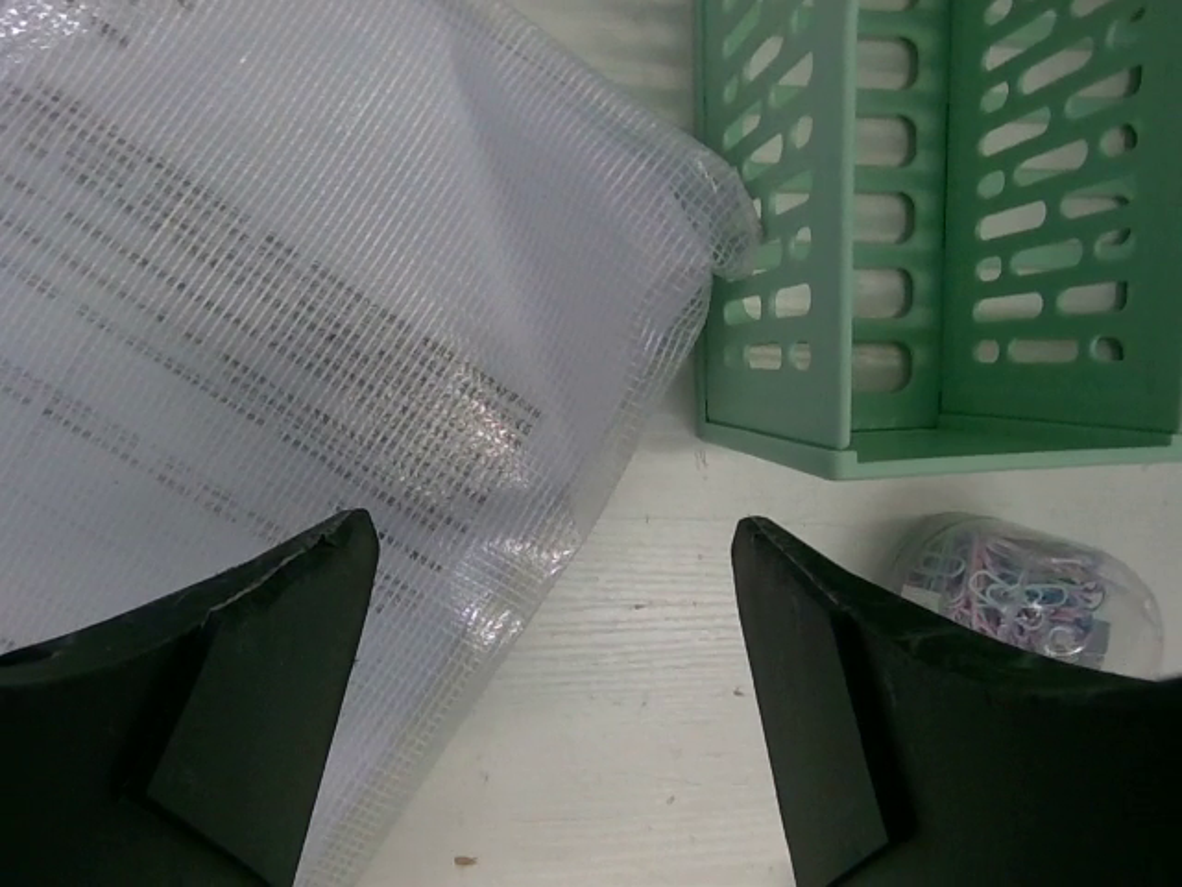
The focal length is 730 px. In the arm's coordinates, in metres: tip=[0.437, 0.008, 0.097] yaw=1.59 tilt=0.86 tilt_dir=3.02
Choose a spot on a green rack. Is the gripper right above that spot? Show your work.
Green rack: at (963, 300)
Going straight down, the gripper lands at: (521, 494)
Gap right in the image: about 0.138 m
Gap up in the image: about 0.061 m
Image right, in the arm's axes = (cos(yaw), sin(yaw)) = (cos(1.59), sin(1.59)) = (-0.019, 1.000)
Image up, in the arm's axes = (-sin(yaw), cos(yaw)) = (-1.000, -0.019)
Move = gap right * image right + gap up * image up = 0.138 * (-0.019, 1.000) + 0.061 * (-1.000, -0.019) = (-0.064, 0.137) m
Goal = tip + move = (0.437, 0.008) + (-0.064, 0.137) = (0.373, 0.145) m
Length of the move = sqrt((-0.064)^2 + 0.137^2) = 0.151 m
Lined up (within 0.02 m)? 0.151 >= 0.02, so no
